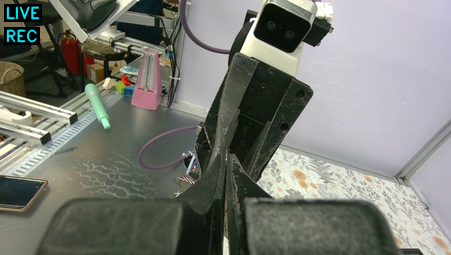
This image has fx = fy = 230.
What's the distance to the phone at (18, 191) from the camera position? 47.0 cm
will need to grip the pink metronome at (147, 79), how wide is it 8.0 cm
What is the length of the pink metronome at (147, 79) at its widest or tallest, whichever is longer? 20.4 cm
